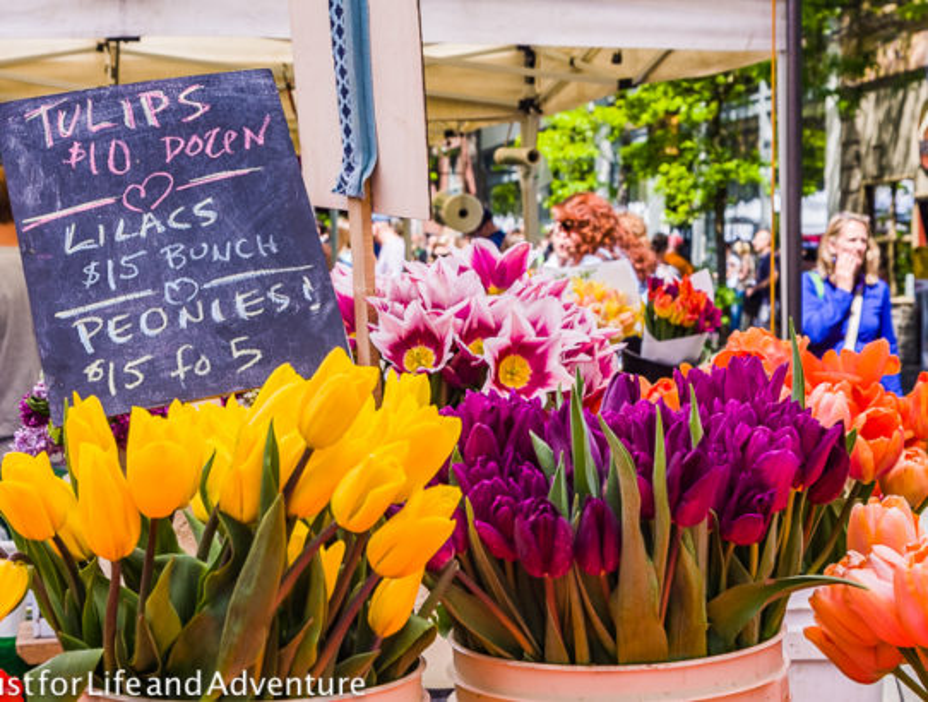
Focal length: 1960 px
<question>Which is closer to where the photo was taken from, the bouquet of pink flowers seen at (487, 324) or the flower bouquet seen at (641, 519)?</question>
<answer>the flower bouquet</answer>
<question>Compute the depth of the yellow tulip seen at (333, 473) in camera coordinates. [meters] Roughly is fine.</question>
<answer>1.6 metres</answer>
